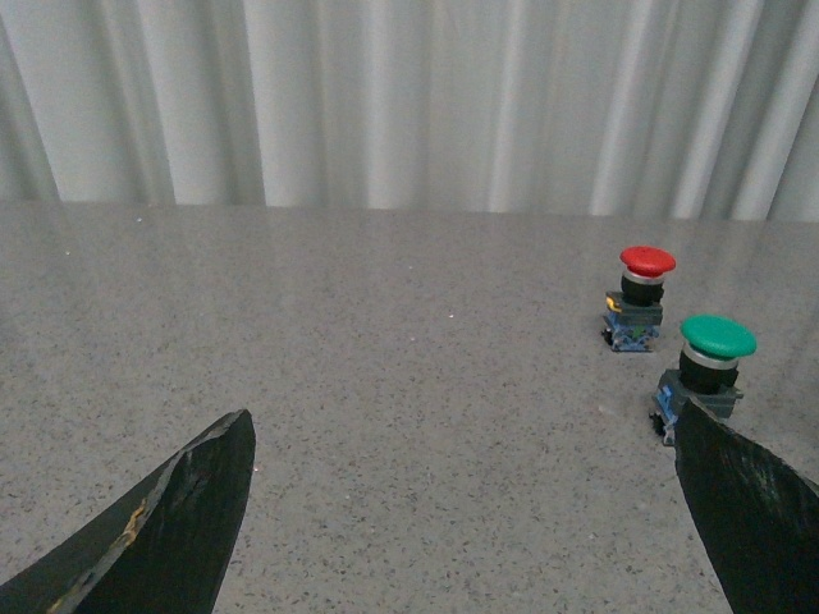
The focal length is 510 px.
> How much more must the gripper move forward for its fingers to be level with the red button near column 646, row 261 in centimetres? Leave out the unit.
25.4
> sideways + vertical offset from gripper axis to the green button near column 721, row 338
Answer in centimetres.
16.0 to the right and 7.9 down
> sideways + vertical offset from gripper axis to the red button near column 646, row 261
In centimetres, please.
16.0 to the right and 7.9 down
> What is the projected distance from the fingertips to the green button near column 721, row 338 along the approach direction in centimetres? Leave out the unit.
15.4
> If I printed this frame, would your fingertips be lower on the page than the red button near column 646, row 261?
yes
